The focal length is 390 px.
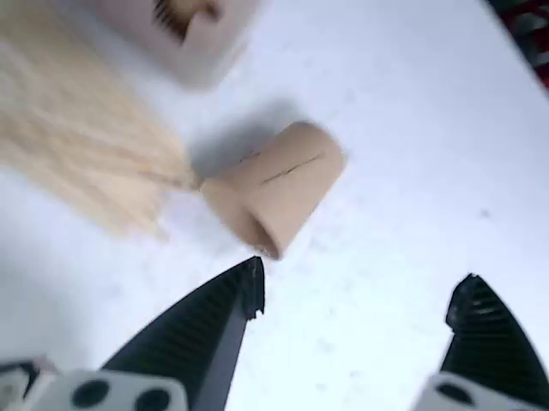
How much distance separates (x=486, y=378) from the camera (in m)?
0.082

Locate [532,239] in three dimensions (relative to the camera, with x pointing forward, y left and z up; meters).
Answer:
(0.408, -0.261, -0.035)

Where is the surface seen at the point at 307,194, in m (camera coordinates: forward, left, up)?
(0.248, -0.016, 0.007)

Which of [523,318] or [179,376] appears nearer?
[179,376]

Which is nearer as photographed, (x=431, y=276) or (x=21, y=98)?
(x=21, y=98)

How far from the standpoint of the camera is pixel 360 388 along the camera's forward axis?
0.334 m

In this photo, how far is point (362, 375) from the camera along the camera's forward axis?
0.334 m

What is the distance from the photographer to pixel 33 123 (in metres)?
0.244

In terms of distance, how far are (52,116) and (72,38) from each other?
5.4cm

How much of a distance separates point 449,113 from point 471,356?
0.324 m

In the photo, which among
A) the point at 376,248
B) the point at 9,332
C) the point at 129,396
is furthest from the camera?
the point at 376,248

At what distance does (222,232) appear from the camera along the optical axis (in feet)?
0.951

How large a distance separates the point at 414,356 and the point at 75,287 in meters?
0.288

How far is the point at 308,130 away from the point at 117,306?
0.577 ft

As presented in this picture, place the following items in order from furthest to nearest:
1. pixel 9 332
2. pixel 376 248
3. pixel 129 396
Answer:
pixel 376 248 → pixel 9 332 → pixel 129 396

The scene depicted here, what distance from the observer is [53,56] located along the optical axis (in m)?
0.249

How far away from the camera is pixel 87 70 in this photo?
25.6 centimetres

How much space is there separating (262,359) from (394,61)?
277mm

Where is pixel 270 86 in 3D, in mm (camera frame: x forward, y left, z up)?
(304, 10, 94)

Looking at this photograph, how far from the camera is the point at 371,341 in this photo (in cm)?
33.7

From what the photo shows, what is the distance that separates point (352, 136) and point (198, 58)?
0.493 ft

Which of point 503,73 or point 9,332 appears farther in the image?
point 503,73

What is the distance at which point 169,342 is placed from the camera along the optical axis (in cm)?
9.1
